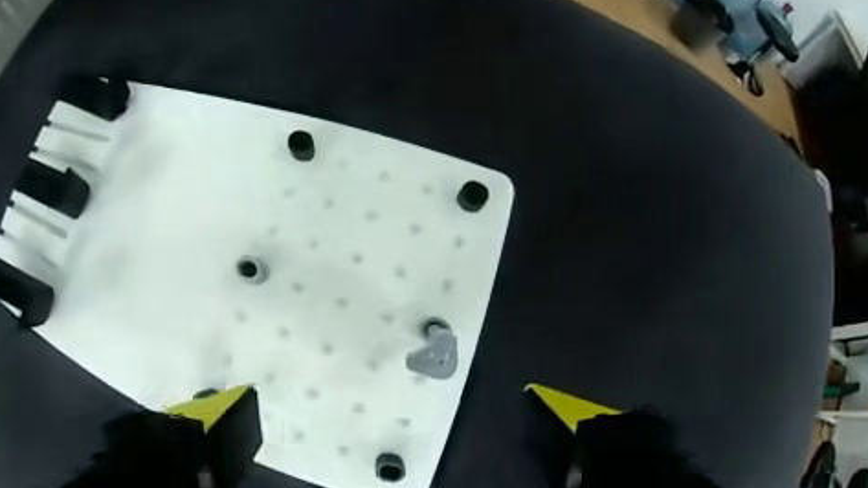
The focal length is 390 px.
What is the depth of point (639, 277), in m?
0.182
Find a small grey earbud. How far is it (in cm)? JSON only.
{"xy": [432, 356], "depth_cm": 12.7}
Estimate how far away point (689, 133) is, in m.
0.208
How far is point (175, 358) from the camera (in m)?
0.149
